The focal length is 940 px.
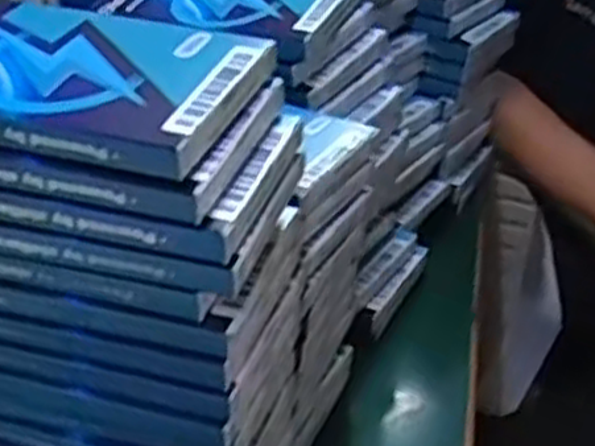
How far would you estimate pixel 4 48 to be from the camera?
32.5cm

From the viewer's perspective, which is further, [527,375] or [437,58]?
[527,375]

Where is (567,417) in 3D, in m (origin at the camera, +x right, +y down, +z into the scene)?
(0.209, 0.151, 0.718)

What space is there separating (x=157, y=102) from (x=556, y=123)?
0.43 metres

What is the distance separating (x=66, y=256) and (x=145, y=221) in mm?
36

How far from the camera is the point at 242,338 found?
0.33 metres

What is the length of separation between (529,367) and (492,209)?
17.0 cm

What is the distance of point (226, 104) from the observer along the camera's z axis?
306mm

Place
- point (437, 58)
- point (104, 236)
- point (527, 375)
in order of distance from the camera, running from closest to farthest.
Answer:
point (104, 236)
point (437, 58)
point (527, 375)

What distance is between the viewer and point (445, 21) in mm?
588

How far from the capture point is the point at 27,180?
30.0cm

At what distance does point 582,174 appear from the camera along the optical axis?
24.61 inches

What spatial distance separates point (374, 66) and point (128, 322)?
9.40 inches

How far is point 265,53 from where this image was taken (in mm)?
325

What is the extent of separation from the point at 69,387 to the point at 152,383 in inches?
1.32

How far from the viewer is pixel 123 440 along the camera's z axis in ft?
1.15

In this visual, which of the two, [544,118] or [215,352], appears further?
[544,118]

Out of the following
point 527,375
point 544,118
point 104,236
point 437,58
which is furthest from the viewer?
point 527,375

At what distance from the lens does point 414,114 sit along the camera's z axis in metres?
0.59

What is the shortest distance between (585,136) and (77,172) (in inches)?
17.72

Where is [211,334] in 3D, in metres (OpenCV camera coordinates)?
(-0.028, 0.037, 0.312)

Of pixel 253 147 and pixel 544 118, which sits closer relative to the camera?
pixel 253 147

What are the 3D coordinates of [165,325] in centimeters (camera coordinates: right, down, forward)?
(-4.4, 3.4, 31.6)
